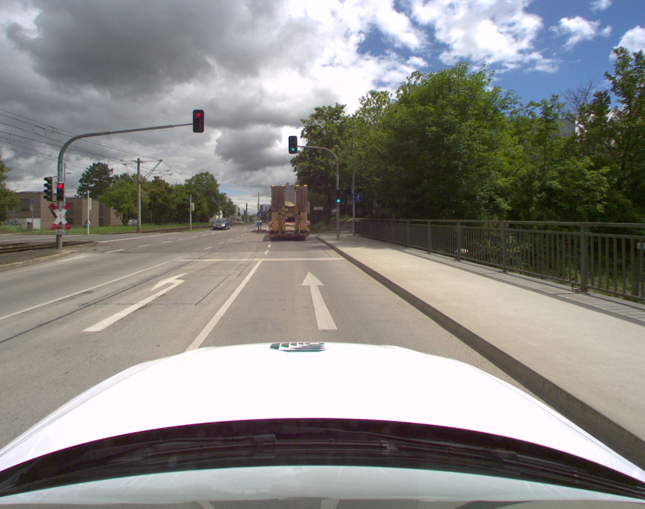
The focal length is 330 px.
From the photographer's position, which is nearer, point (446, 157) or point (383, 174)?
point (446, 157)

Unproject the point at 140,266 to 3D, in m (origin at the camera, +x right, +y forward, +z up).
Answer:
(-6.07, 10.68, -0.38)

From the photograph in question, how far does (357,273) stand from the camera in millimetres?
9252

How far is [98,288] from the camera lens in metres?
7.24

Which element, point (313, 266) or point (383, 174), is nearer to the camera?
point (313, 266)

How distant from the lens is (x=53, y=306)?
5.69 meters

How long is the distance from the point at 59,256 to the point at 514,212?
22470mm

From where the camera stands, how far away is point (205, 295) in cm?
665

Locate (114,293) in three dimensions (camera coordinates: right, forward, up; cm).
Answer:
(-438, 679, -81)

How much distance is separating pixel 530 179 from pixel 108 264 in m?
19.9

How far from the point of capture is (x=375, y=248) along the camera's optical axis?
47.5 ft

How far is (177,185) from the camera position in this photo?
2466 inches

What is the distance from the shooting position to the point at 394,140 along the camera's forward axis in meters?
16.1

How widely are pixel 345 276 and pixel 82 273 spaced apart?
24.8ft

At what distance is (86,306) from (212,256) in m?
7.33

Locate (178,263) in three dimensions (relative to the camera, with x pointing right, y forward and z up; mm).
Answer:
(-5073, 11352, -295)

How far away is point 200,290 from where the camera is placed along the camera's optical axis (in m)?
7.15

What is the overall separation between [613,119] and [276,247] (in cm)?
2025

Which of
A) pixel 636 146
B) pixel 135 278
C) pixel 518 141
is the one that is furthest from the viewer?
pixel 518 141

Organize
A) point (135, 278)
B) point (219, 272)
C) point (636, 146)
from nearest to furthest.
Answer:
point (135, 278)
point (219, 272)
point (636, 146)

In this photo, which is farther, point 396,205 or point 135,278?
point 396,205

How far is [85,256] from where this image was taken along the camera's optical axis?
13.0 meters

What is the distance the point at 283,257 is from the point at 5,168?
33519 mm
